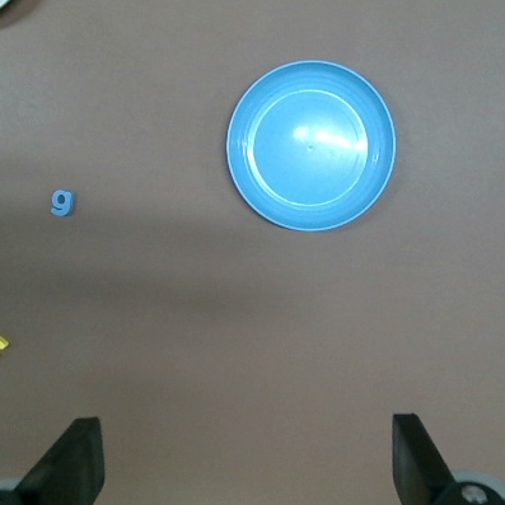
(1) Say the depth of the blue plate. Give it in metres. Roughly is fine. Just the number.
Solution: 0.59
(2) 0.4 meters wide hole, the blue plate pass or not
Solution: Yes
